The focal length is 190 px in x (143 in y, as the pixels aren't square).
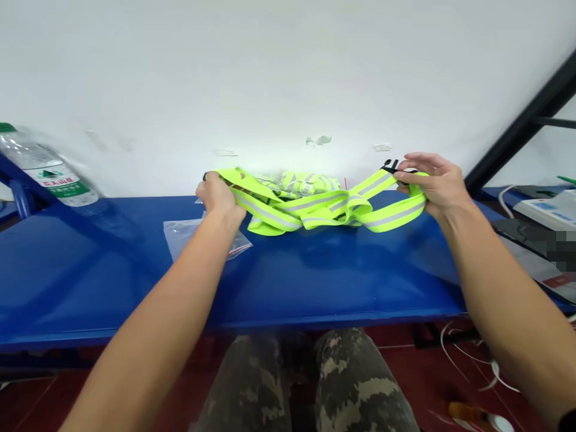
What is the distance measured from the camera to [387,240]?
15.22 inches

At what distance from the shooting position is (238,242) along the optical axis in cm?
36.1

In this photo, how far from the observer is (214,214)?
265 mm

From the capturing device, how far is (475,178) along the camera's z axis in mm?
506

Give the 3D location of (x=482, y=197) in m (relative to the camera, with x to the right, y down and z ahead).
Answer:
(0.579, -0.072, 0.536)

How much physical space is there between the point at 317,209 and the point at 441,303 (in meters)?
0.365

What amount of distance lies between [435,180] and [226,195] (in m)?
0.296

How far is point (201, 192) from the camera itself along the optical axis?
303 mm

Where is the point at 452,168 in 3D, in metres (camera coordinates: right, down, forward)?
(0.237, -0.091, 0.261)

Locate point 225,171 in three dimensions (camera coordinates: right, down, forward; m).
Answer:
(-0.111, -0.105, 0.343)

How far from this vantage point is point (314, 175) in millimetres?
426

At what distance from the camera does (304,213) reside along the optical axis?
1.040 ft

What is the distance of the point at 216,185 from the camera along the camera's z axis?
0.933 ft

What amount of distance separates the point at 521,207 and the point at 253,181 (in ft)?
2.122

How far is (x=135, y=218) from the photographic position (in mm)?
616

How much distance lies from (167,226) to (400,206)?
17.14 inches
